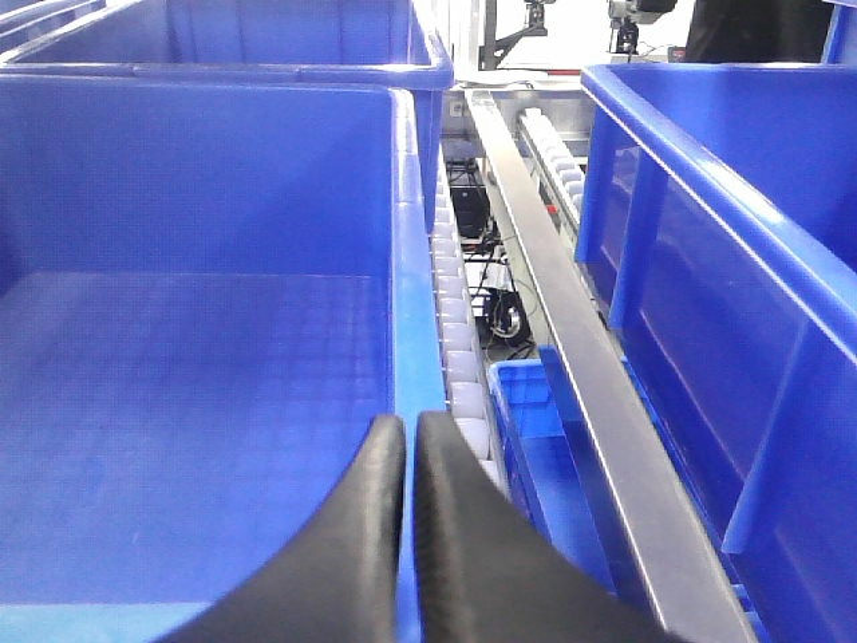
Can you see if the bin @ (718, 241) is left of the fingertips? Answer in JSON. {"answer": false}
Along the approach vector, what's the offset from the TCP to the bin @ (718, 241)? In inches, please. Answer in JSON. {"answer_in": 9}
